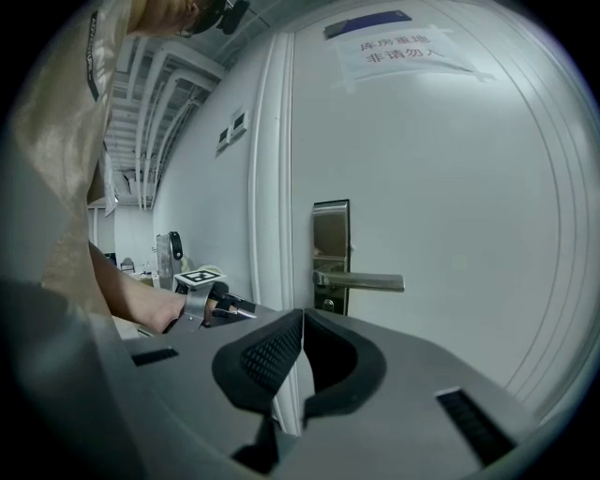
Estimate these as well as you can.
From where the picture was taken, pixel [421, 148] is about 164 mm away.
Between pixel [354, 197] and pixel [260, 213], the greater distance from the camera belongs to pixel [260, 213].
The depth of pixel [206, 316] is 151 mm.
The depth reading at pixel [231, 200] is 438 mm.
